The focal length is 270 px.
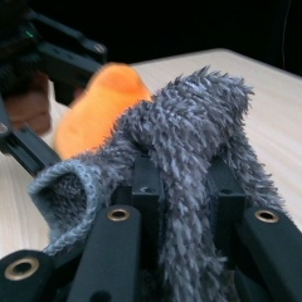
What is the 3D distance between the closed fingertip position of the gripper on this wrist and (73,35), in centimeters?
13.6

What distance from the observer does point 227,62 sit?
62.7 centimetres

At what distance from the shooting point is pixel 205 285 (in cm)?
7.1

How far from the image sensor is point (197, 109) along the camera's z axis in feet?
0.283

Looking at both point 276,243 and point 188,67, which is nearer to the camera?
point 276,243

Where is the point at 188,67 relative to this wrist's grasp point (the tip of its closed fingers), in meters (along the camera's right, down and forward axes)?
(0.073, -0.190, 0.487)

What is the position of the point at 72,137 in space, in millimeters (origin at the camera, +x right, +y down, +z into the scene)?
(-35, -6, 121)

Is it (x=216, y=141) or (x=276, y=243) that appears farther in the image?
(x=216, y=141)

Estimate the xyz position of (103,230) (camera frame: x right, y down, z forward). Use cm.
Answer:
(-1.1, 1.8, 6.3)

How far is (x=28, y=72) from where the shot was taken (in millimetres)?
189

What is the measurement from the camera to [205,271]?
0.071 meters

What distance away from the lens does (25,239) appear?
0.240 meters

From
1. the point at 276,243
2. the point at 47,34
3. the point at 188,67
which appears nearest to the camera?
the point at 276,243

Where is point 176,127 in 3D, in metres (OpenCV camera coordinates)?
(0.008, -0.007, 0.083)

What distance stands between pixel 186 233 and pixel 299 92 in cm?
51.2

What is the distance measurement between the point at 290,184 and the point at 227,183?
25.7 cm

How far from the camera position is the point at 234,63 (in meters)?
0.621

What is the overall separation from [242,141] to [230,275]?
44mm

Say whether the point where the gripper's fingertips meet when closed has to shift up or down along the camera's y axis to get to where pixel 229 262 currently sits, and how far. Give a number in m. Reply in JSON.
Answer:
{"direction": "down", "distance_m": 0.024}

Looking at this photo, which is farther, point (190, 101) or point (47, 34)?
point (47, 34)

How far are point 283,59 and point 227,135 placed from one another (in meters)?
1.612

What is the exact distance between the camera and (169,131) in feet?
0.273

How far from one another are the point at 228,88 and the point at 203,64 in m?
0.561

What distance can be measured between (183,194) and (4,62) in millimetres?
158

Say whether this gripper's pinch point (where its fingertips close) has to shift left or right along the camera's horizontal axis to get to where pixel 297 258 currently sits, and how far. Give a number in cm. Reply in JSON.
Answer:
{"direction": "right", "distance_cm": 2.1}

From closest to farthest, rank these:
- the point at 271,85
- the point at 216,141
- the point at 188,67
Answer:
the point at 216,141
the point at 271,85
the point at 188,67

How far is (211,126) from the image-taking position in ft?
0.281
